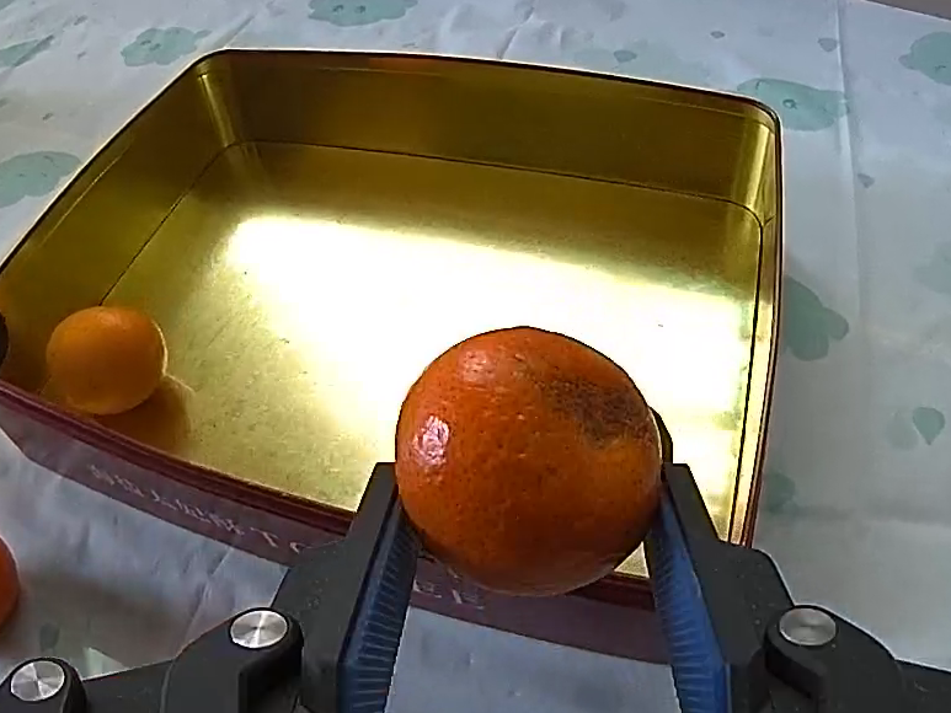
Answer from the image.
Is the width of the orange at pixel (524, 435) above 90 mm? (yes/no) Answer: no
Hey, which is nearer the camera, the gold tin tray or the orange at pixel (524, 435)? Answer: orange
